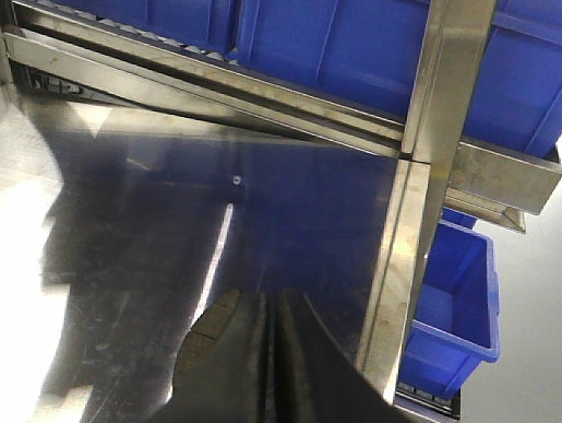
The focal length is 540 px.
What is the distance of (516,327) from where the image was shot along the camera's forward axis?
1513 mm

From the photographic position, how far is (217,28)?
0.790 m

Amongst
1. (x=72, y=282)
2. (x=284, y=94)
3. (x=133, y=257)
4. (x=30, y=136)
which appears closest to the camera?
(x=72, y=282)

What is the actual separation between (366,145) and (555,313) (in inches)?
45.83

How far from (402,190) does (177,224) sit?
25.3cm

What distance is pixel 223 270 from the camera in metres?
0.488

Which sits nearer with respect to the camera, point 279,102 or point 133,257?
point 133,257

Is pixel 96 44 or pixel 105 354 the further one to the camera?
pixel 96 44

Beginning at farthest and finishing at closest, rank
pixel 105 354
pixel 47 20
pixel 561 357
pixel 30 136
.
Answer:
pixel 561 357, pixel 47 20, pixel 30 136, pixel 105 354

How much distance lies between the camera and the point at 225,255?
50.5cm

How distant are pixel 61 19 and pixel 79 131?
20.4cm

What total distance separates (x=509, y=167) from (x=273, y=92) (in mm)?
318

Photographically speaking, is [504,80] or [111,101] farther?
[111,101]

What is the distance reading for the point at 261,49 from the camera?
2.467ft

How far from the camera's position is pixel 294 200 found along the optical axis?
1.923ft

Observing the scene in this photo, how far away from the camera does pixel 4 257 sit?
0.479 m

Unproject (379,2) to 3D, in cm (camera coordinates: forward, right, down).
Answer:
(66.3, 12.1, -25.7)

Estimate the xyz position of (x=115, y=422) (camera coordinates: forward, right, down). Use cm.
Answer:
(36.2, -10.9, 13.9)

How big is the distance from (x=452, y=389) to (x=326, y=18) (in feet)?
2.690

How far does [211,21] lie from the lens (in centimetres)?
78.6

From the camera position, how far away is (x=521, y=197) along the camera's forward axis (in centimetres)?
70.5

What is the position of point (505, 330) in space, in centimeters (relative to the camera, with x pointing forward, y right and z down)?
(150.0, 61.0, 32.3)

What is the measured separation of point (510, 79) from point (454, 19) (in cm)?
15.6
